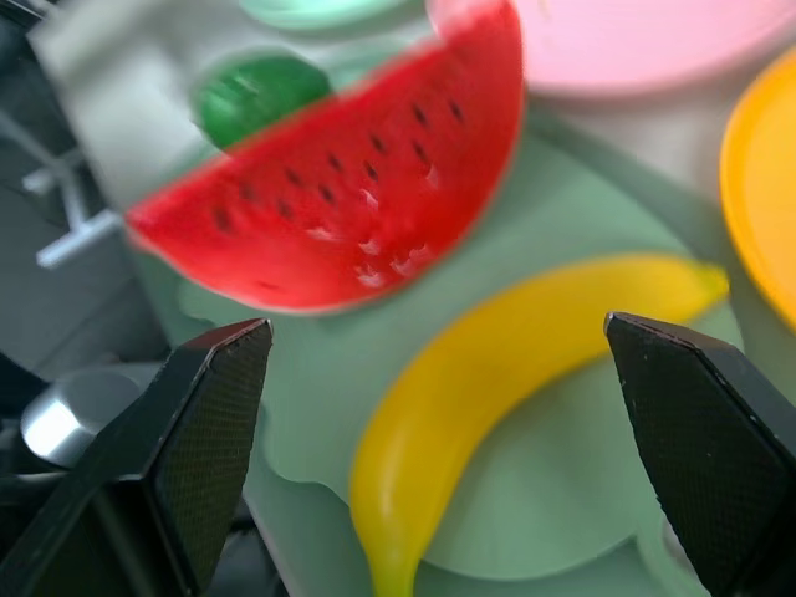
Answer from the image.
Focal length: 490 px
Input: Does the green fruit at pixel (255, 92) have to move farther from or closer to the camera to get to the banana?
Output: closer
Input: To bring the banana to the green fruit at pixel (255, 92), is the motion to the right or to the left in the image?
Output: left
Input: Starting at the banana in the picture, would you move down or up to reach the green fruit at pixel (255, 92)?
Output: up
